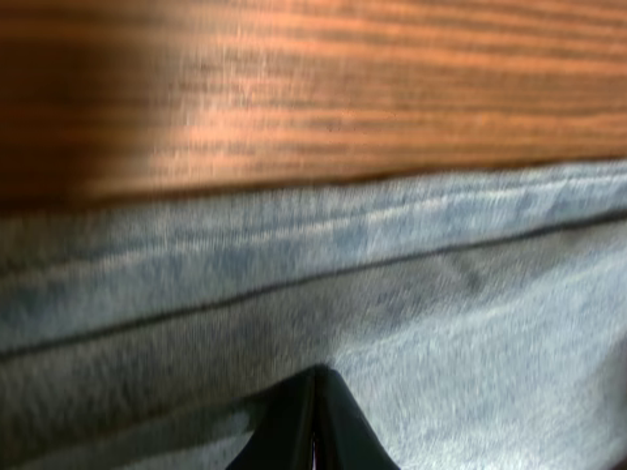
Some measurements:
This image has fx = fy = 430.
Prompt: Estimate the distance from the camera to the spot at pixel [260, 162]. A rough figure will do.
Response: 0.08 metres

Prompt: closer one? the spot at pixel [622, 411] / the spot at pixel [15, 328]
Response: the spot at pixel [15, 328]

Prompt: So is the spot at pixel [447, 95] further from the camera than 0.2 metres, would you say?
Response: no

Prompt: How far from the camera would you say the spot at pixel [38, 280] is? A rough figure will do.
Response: 0.06 metres

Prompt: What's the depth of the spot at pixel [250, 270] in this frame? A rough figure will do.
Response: 0.08 metres

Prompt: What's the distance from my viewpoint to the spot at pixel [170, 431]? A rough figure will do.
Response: 0.08 metres

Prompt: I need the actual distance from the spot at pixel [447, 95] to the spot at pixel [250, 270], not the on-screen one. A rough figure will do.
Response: 0.05 metres

